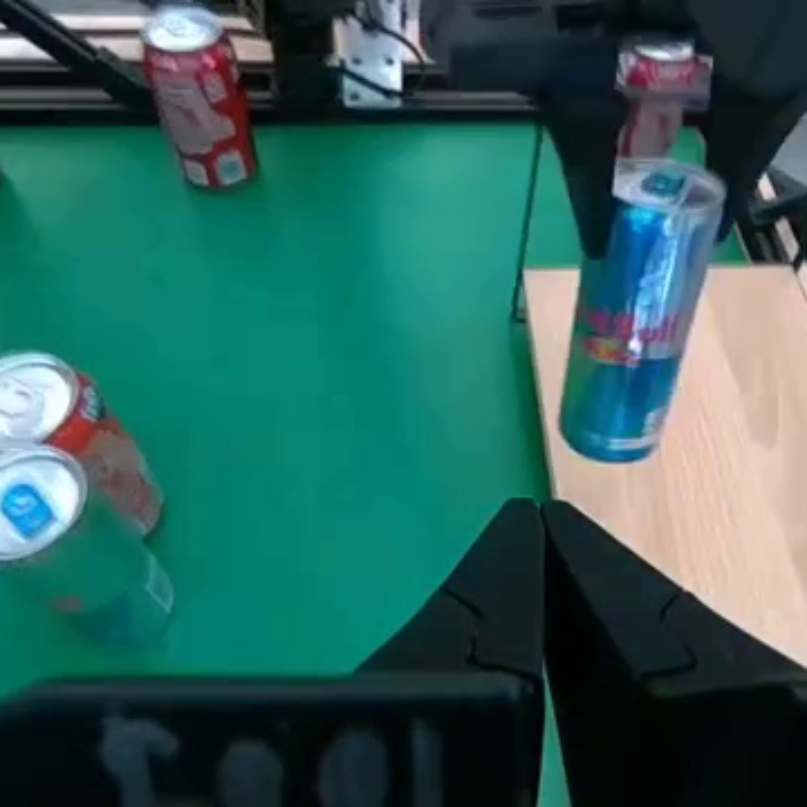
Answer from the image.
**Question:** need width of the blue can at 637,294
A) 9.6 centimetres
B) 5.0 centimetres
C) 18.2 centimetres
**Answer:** B) 5.0 centimetres

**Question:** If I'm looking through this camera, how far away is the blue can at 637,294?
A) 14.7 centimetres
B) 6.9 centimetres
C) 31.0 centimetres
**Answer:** C) 31.0 centimetres

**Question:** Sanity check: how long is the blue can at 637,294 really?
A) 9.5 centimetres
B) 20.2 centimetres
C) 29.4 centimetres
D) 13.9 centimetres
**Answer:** D) 13.9 centimetres

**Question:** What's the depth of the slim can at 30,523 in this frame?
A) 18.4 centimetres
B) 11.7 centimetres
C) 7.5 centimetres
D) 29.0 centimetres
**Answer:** D) 29.0 centimetres

